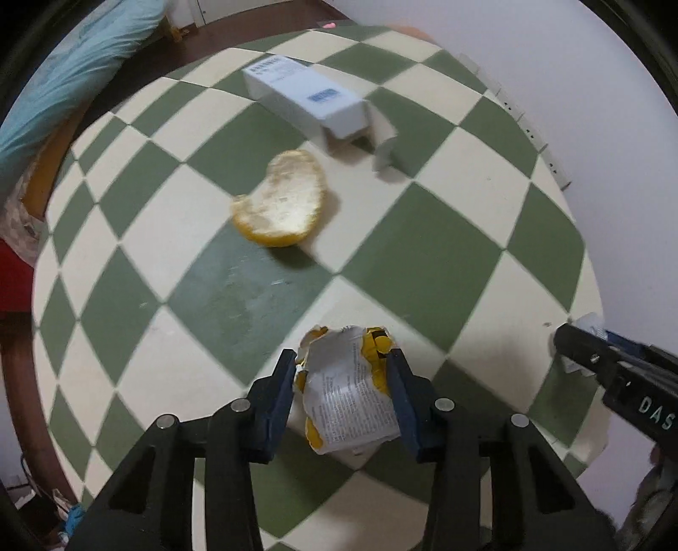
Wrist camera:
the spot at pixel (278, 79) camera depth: 14.3cm
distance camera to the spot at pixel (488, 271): 14.7cm
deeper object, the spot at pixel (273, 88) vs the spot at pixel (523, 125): the spot at pixel (523, 125)
